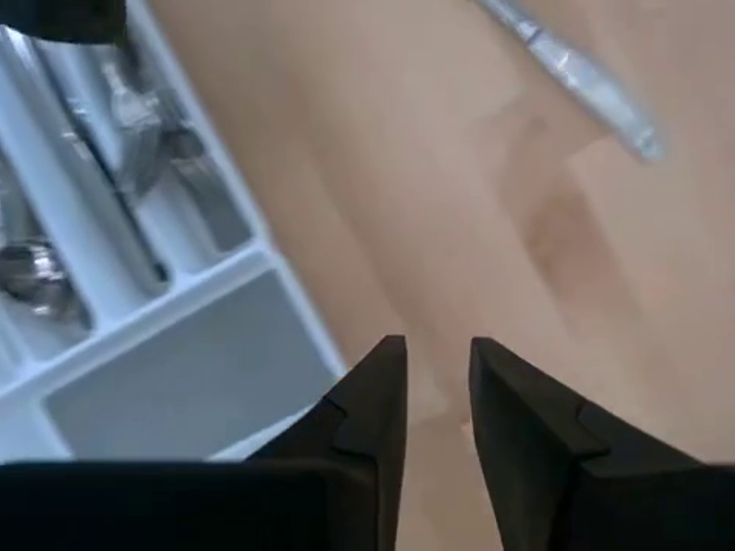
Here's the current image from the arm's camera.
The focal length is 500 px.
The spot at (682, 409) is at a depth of 31 cm.
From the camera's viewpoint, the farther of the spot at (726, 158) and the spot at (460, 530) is the spot at (460, 530).
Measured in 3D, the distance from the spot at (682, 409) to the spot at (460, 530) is 17 cm.
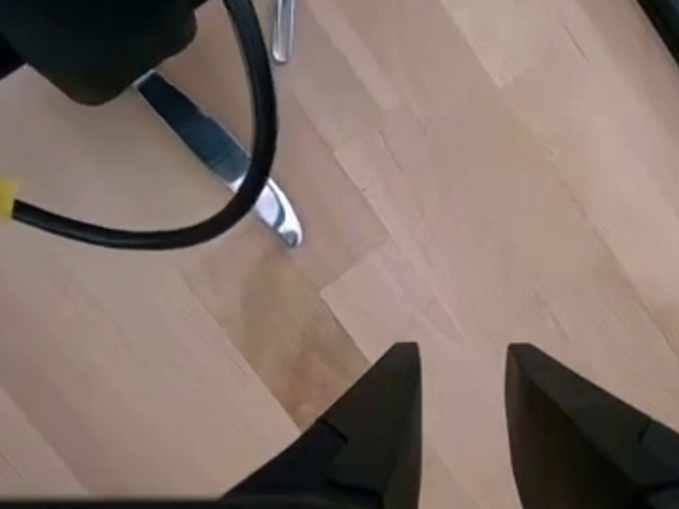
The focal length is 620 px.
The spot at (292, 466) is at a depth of 6 cm.
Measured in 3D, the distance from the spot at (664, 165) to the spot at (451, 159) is 13 cm.
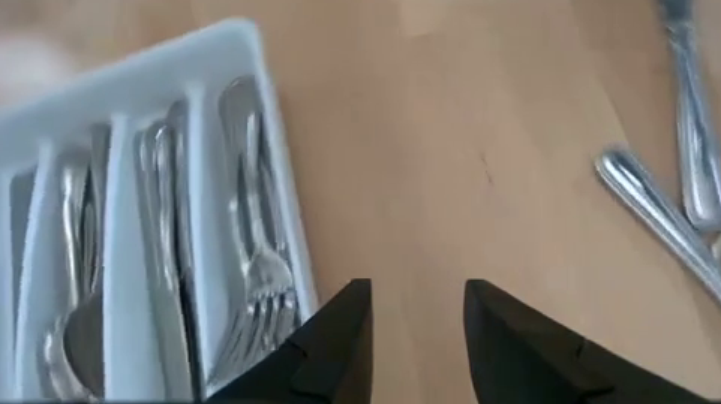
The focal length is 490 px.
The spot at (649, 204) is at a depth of 24 cm.
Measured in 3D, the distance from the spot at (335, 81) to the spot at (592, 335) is 21 cm.
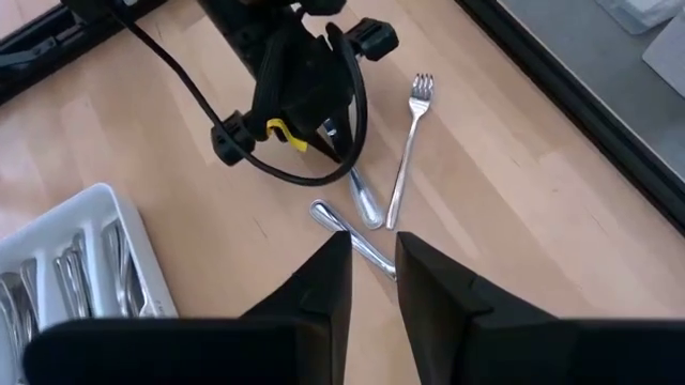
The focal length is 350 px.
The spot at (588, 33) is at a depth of 127 cm.
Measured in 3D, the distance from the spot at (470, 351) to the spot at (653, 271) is 34 cm.
